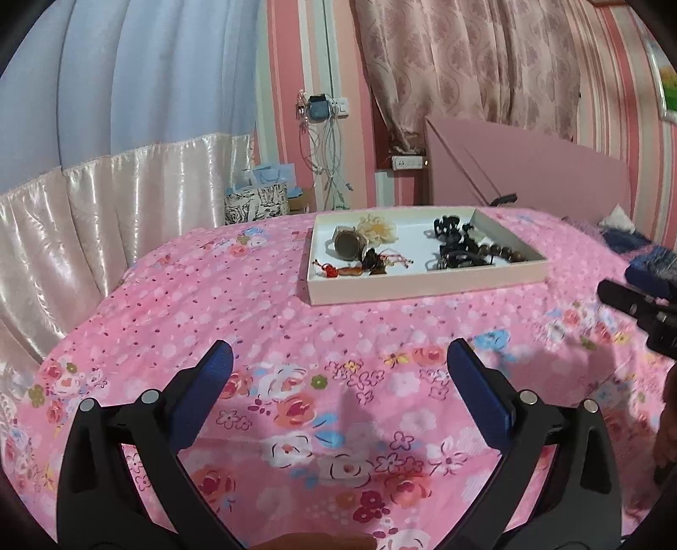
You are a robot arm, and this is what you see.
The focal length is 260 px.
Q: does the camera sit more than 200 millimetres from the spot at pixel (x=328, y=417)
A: no
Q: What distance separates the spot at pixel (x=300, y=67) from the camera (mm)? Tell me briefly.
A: The camera sees the spot at pixel (x=300, y=67) at a depth of 913 millimetres.
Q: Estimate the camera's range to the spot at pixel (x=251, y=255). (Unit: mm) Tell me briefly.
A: The spot at pixel (x=251, y=255) appears at a camera distance of 409 millimetres.
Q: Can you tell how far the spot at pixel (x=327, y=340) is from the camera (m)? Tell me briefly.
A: In this image, the depth of the spot at pixel (x=327, y=340) is roughly 0.241 metres.
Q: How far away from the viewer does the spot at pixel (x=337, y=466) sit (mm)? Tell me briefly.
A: Measured from the camera, the spot at pixel (x=337, y=466) is 131 millimetres away.
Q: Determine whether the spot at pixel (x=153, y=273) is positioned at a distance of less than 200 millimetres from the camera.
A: no
